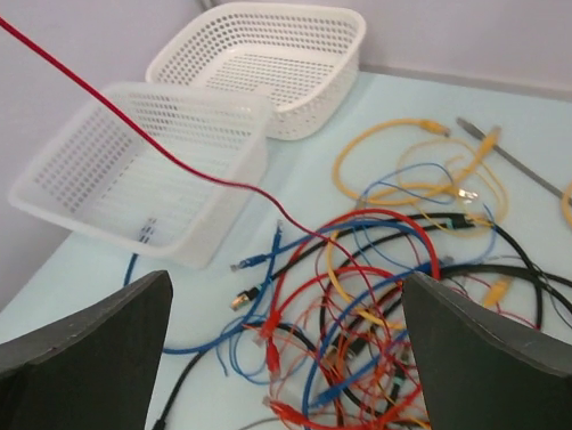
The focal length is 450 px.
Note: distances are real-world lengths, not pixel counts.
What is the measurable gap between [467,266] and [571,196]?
147 millimetres

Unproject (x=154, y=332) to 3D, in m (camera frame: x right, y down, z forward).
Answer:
(-0.039, 0.035, 0.131)

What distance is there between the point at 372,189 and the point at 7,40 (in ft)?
1.750

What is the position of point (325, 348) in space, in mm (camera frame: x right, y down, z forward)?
(40, 137, 451)

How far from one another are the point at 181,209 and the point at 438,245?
0.366m

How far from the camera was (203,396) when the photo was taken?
1.596 feet

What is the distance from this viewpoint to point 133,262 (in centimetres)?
63.3

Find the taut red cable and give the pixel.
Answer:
[95,91]

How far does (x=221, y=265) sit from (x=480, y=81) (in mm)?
460

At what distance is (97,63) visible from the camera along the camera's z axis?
72.3 centimetres

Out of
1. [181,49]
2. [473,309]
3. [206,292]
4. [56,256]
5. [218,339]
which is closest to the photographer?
[473,309]

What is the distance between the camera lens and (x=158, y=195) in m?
0.695

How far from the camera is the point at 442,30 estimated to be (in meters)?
0.636

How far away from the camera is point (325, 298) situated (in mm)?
507

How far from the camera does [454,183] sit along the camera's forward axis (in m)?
0.544

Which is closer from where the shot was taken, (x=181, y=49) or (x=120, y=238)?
(x=120, y=238)

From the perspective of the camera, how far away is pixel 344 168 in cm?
61.9

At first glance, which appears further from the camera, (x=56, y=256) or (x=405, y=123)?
(x=56, y=256)
